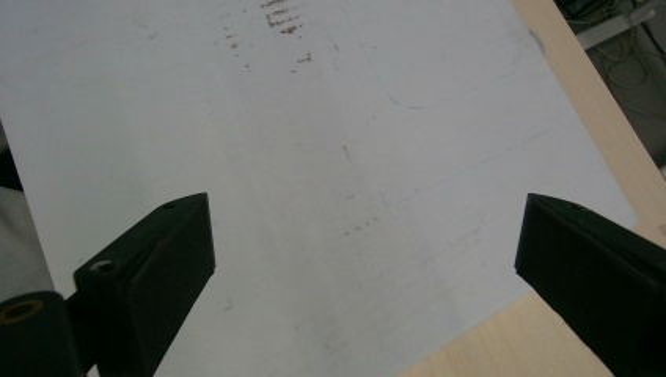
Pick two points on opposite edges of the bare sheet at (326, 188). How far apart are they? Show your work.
True size ~ 53.7 cm
Edges: (25, 188), (619, 188)
Size in the image = 619 - 25 = 594 px
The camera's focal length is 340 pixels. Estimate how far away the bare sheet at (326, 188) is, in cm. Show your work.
Depth = focal length * true size / size in the image = 340 * 53.7 / 594 = 30.7 cm
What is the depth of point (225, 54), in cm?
30.2
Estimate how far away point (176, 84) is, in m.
0.286
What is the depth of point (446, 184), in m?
0.315
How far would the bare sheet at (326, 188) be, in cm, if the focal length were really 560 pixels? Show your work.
Depth = focal length * true size / size in the image = 560 * 53.7 / 594 = 50.6 cm
